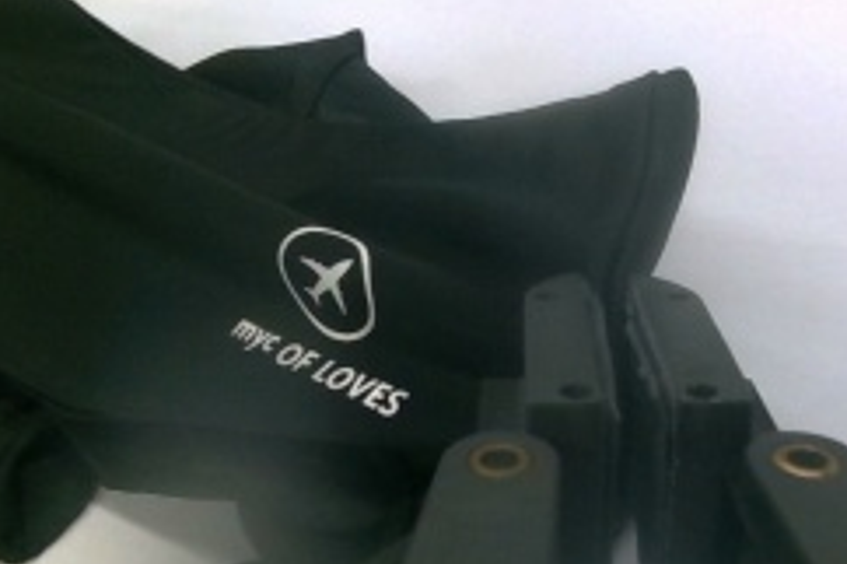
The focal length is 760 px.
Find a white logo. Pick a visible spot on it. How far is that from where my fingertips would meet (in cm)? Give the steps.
Where the fingertips would meet: at (598, 334), depth ~ 11.2 cm
White logo: at (323, 257), depth ~ 16.2 cm
Ahead = object depth - fingertip depth = 16.2 - 11.2 = 5.0 cm
Right of the fingertips ~ -5.4 cm
Down from the fingertips ~ -1.3 cm
Total distance = sqrt(ahead**2 + right**2 + down**2) = sqrt(5.0**2 + (-5.4)**2 + (-1.3)**2) = 7.5 cm
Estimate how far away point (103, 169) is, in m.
0.18
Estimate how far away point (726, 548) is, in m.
0.08
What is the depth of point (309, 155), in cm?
19.4
